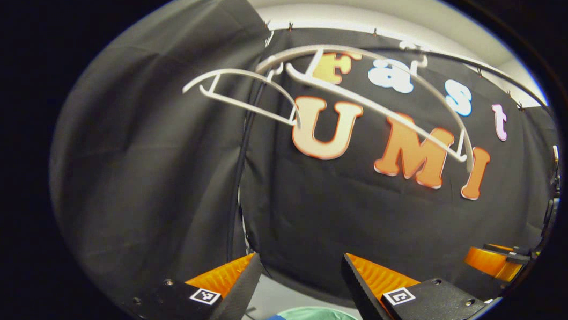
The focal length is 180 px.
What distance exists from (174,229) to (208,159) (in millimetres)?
385

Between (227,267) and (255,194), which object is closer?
(227,267)

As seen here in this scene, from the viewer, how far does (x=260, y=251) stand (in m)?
0.99

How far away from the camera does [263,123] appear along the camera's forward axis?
2.844ft

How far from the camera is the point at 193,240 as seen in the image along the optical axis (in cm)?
65.6

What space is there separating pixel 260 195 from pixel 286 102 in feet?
1.92

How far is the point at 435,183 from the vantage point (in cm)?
55.5

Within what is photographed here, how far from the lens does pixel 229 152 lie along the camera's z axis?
82.4 cm

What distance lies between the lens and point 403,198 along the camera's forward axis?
62.3 cm

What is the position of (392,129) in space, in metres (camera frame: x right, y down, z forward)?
(0.465, -0.165, 0.626)

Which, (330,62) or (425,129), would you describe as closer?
(425,129)

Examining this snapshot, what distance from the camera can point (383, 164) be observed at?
65.5 cm

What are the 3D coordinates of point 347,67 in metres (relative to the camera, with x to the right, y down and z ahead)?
(0.289, -0.523, 0.688)

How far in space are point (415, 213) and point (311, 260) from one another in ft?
2.11

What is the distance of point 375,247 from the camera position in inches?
26.43

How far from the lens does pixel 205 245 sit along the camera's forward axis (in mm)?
716

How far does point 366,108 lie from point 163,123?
0.81 m

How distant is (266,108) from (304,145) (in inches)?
11.93

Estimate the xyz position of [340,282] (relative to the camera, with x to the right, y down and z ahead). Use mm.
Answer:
(318, 832, 742)

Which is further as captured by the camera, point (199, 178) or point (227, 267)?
point (199, 178)

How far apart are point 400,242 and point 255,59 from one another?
135.8 centimetres

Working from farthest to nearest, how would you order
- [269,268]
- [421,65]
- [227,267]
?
[269,268]
[421,65]
[227,267]

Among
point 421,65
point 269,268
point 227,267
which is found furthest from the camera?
point 269,268
